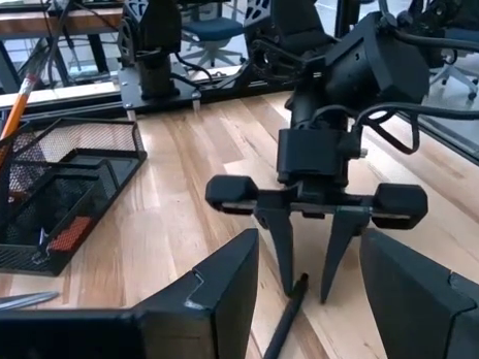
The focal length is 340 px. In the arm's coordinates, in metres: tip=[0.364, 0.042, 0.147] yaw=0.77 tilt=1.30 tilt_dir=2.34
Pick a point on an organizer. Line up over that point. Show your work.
Organizer: at (64, 170)
Spot straight below the gripper: below the picture
Gap right in the picture ≈ -0.248 m
Gap up in the picture ≈ 0.222 m
Picture right, in the arm's axes = (cos(yaw), sin(yaw)) = (cos(0.77), sin(0.77)) = (0.718, 0.696)
Picture up, in the arm's axes = (-sin(yaw), cos(yaw)) = (-0.696, 0.718)
Move = gap right × picture right + gap up × picture up = -0.248 × (0.718, 0.696) + 0.222 × (-0.696, 0.718) = (-0.333, -0.013) m
Goal = tip + move = (0.364, 0.042) + (-0.333, -0.013) = (0.031, 0.029) m
Length of the move = √((-0.333)² + (-0.013)²) = 0.333 m
Lined up before moving (within 0.02 m)? 0.333 ≥ 0.02, so no
